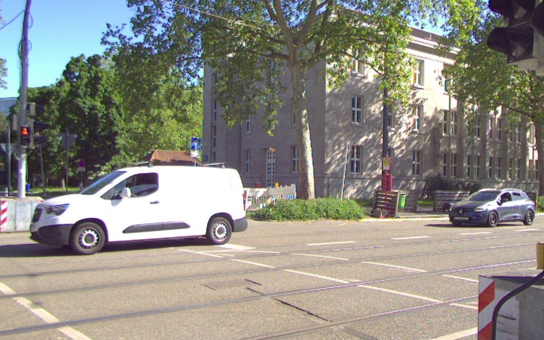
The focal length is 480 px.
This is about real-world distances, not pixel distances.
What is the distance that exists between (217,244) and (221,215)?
768 millimetres

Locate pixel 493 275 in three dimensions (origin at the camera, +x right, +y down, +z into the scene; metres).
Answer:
(3.59, 1.65, 7.65)

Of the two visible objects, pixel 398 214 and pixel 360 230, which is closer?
pixel 360 230

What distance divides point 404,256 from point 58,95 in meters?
52.0

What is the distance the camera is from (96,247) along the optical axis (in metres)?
9.74

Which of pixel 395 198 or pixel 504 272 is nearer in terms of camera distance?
pixel 504 272

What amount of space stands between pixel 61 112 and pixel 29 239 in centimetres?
3940

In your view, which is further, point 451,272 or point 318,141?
point 318,141

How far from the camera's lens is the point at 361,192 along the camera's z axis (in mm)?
34894

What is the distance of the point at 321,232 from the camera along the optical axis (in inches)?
560

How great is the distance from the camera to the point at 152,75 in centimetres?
2063

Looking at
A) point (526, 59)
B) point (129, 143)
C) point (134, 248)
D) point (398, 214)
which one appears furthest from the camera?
point (129, 143)

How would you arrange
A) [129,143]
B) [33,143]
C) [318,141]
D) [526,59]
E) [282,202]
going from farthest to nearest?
[129,143]
[318,141]
[282,202]
[33,143]
[526,59]

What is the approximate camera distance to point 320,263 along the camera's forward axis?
28.5 feet

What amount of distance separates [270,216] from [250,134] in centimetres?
2317

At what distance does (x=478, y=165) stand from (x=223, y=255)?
39259 millimetres

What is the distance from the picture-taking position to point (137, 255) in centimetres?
925

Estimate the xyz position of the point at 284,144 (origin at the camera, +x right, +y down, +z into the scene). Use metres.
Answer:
(1.01, -1.89, 36.95)

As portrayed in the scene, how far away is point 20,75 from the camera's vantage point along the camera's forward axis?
46.9ft

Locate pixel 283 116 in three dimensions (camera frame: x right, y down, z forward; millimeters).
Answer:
(880, -3965, 37251)

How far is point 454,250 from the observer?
10.5 metres

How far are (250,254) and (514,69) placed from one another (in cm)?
690

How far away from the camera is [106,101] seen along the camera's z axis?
166 feet
